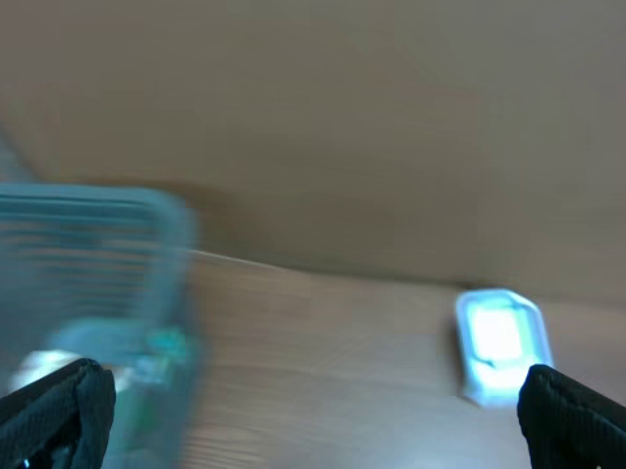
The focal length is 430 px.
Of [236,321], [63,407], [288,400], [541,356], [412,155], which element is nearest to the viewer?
[63,407]

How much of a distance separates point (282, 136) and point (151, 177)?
218 mm

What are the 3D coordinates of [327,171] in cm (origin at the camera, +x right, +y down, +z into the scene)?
(1.8, -7.8, 52.6)

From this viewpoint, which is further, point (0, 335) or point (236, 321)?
point (236, 321)

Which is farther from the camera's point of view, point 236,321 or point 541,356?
point 236,321

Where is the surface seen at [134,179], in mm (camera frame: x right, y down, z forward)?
(-255, -79, 605)

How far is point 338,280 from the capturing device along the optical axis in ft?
2.250

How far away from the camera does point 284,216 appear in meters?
0.609

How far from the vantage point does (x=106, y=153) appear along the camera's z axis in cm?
57.7

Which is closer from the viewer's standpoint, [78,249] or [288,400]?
[78,249]

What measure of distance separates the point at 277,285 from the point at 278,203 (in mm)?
157

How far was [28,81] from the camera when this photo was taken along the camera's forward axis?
0.506 metres

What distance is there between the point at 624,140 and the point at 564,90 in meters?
0.090

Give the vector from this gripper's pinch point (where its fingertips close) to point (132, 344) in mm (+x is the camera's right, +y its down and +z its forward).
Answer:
(-143, 54, 240)

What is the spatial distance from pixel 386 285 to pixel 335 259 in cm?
9.2

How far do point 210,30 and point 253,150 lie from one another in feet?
0.486

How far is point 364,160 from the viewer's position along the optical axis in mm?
501

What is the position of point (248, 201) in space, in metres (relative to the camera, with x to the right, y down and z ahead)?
(-0.091, -0.047, 0.598)

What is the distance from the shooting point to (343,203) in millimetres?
566

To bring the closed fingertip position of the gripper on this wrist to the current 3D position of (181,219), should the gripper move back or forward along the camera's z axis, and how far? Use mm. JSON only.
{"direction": "forward", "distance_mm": 313}

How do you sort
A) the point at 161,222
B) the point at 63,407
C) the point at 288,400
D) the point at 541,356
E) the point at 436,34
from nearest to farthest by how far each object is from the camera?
the point at 63,407 → the point at 436,34 → the point at 161,222 → the point at 541,356 → the point at 288,400

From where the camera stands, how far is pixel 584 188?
474 mm

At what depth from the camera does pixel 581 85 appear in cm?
38.6

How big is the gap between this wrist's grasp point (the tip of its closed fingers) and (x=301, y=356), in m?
0.534

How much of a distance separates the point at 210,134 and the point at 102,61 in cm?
13.8

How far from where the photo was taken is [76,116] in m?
0.535

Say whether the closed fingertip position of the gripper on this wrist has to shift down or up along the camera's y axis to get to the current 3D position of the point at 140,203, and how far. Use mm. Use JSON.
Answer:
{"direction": "up", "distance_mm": 65}
